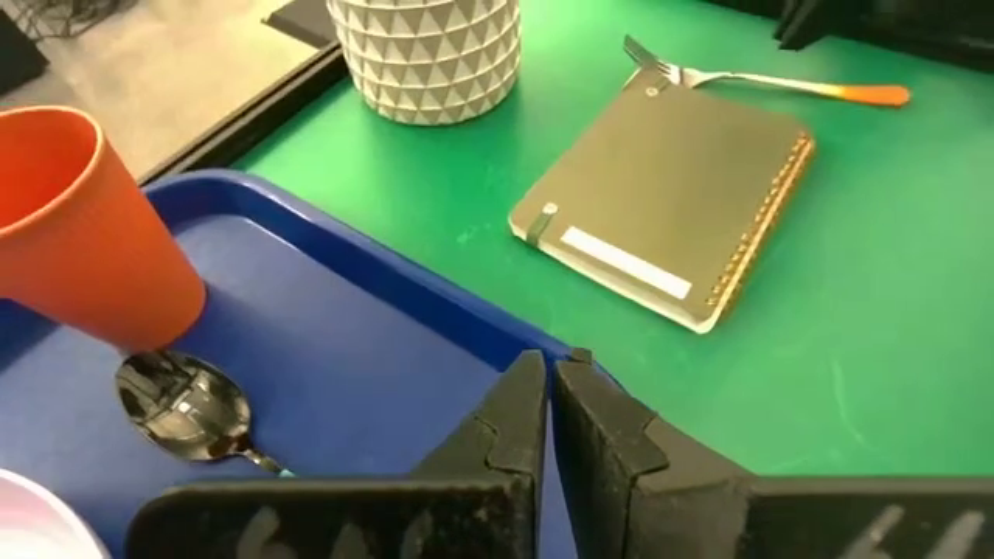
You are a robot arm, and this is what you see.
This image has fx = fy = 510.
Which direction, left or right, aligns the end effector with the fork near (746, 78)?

right

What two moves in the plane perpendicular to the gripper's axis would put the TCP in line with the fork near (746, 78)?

right by 16.8 cm, then up by 7.2 cm

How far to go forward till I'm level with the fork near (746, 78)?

roughly 29.8 cm

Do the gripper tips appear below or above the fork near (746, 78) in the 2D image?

below

